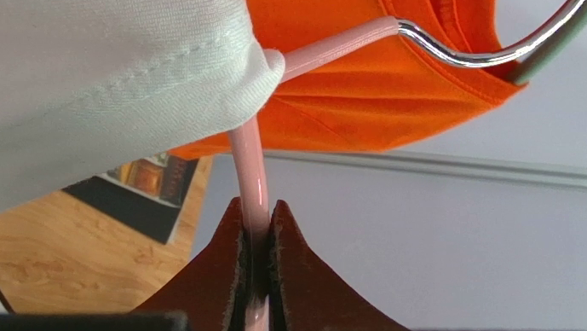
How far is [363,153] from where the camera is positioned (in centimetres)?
100.7

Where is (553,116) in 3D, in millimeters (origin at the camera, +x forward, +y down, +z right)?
(774, -68, 355)

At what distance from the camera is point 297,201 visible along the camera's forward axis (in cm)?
103.2

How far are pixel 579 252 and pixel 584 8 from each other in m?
0.770

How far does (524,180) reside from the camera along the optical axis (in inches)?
37.34

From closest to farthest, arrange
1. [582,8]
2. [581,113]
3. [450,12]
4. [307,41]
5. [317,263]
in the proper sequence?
[317,263] < [582,8] < [450,12] < [307,41] < [581,113]

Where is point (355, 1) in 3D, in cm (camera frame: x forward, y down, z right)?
(24.9, -7.5, 2.8)

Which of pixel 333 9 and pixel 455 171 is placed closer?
pixel 333 9

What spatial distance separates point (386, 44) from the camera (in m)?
0.271

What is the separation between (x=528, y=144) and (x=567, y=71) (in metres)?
0.229

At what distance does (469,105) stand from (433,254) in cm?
68.0

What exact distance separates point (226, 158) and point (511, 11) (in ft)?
2.101

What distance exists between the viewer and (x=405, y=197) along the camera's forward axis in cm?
99.1

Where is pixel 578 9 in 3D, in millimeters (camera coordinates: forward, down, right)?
(241, -67, 122)

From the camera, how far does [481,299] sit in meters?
0.911

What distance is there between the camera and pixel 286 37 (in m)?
0.284

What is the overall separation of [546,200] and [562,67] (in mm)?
345

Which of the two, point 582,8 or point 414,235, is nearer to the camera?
point 582,8

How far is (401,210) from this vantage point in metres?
0.986

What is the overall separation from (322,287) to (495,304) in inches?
35.26

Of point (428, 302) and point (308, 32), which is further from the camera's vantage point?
point (428, 302)

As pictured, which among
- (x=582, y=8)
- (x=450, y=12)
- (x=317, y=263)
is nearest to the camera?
(x=317, y=263)

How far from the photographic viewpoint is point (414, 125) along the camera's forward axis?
0.344 m
